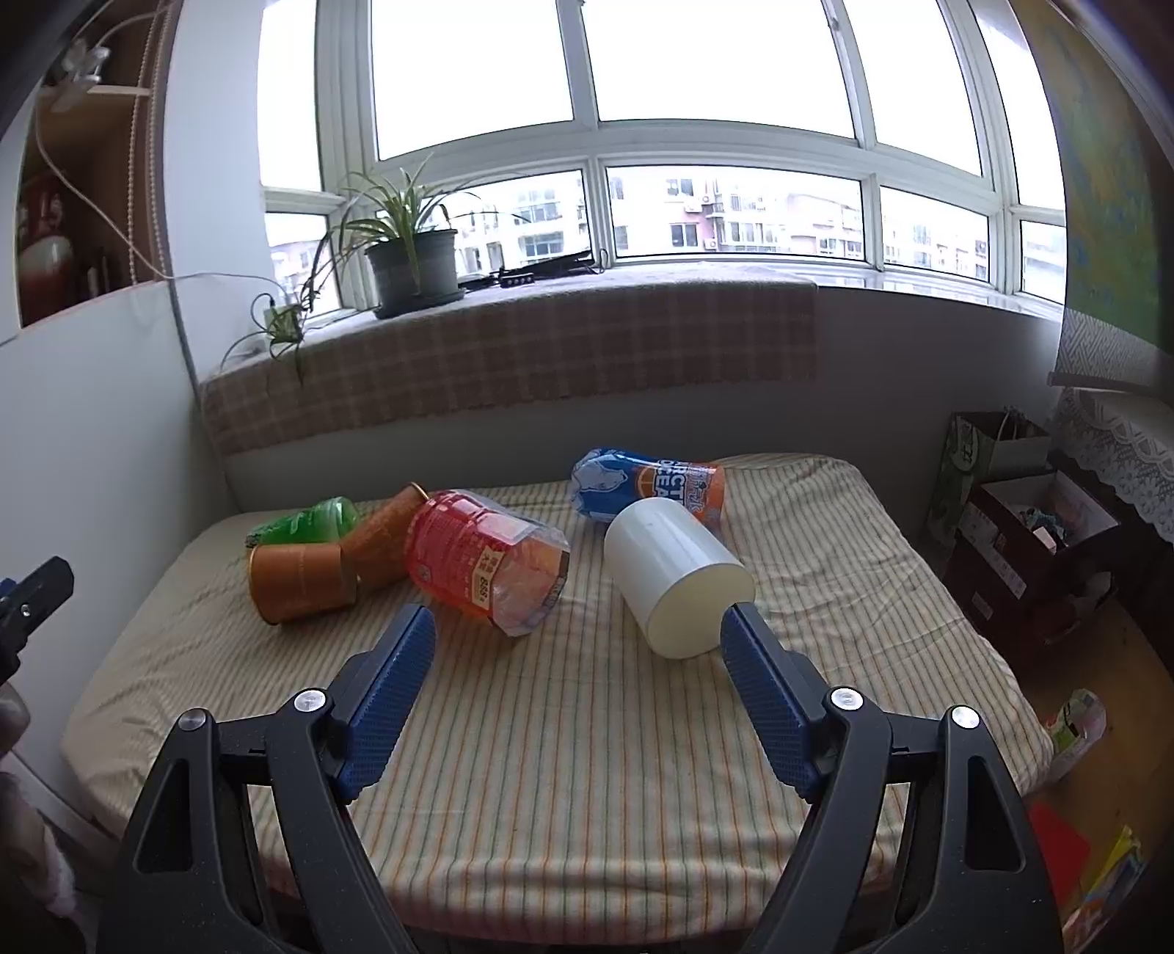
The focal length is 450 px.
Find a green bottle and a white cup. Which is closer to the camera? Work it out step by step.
Green bottle: at (328, 521), depth: about 35.9 cm
White cup: at (674, 574), depth: about 23.8 cm
Compare the depths: 23.8 < 35.9
Answer: white cup
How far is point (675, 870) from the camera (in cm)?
14.7
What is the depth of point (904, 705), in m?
0.193
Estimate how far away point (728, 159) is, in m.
0.984
